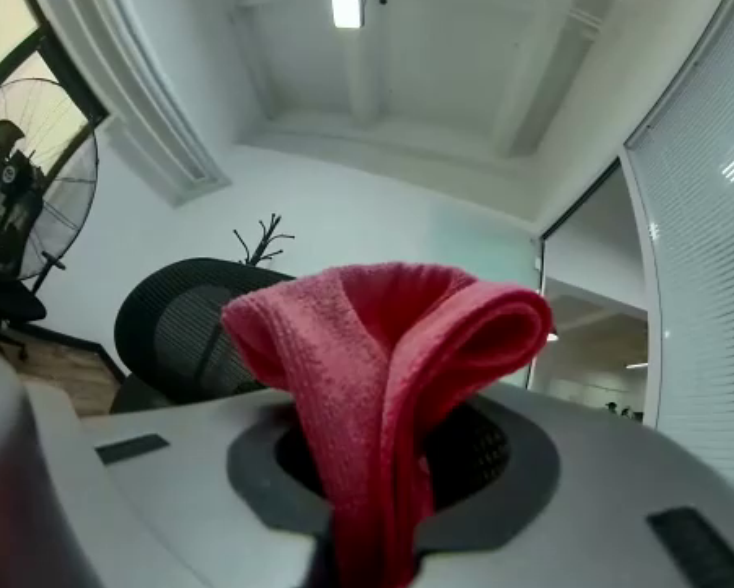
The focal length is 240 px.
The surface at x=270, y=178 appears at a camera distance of 201 centimetres.
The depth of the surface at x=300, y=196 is 192 centimetres.
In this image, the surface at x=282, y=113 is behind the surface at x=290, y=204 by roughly 56 centimetres.
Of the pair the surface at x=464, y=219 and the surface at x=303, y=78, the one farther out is the surface at x=303, y=78.
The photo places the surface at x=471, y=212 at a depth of 171 centimetres.
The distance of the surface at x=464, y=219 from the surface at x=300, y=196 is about 135 centimetres.
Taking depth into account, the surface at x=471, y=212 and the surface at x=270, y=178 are 176 centimetres apart.
